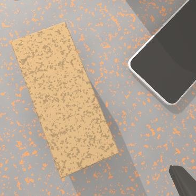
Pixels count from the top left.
> Give the straight-line distance between the phone and the tool tip.
[1] 125 mm [2] 832 mm [3] 442 mm [4] 235 mm
4
